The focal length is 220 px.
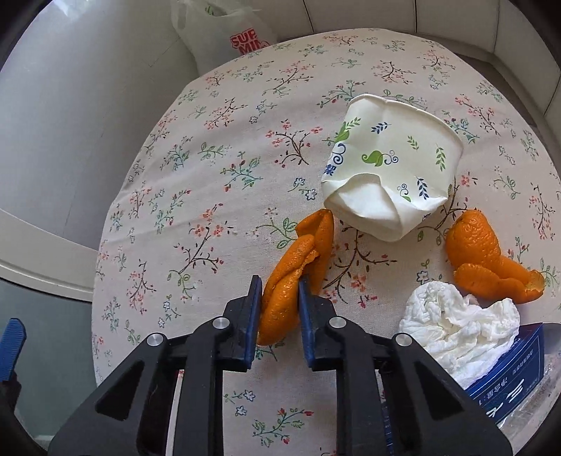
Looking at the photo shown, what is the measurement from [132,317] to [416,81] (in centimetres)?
39.7

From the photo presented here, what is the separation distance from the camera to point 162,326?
16.3cm

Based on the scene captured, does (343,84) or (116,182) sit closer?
(343,84)

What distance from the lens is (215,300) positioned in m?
0.154

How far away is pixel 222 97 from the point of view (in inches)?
9.57

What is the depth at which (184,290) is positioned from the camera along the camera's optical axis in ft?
0.544

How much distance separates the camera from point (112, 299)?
0.197 m

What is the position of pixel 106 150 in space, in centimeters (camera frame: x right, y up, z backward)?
(-38.0, 16.9, -33.9)

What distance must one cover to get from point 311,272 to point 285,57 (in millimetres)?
286

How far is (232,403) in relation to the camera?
0.123 metres

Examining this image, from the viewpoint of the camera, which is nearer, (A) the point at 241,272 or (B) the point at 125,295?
(A) the point at 241,272

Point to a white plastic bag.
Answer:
[220, 31]

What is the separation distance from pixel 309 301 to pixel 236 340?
3.8cm

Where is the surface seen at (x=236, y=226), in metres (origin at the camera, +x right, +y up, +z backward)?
(-0.035, 0.002, -0.169)

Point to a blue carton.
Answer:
(508, 365)

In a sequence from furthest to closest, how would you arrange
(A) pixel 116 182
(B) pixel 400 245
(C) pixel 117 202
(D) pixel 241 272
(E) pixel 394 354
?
1. (A) pixel 116 182
2. (C) pixel 117 202
3. (D) pixel 241 272
4. (B) pixel 400 245
5. (E) pixel 394 354

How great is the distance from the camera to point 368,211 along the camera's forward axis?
4.16 inches

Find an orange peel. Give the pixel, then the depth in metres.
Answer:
(294,270), 0.116 metres

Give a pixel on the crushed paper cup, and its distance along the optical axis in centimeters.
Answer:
(390, 175), 10.3 centimeters

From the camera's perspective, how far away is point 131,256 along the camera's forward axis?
0.667 feet

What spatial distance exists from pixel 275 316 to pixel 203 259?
9.1 cm
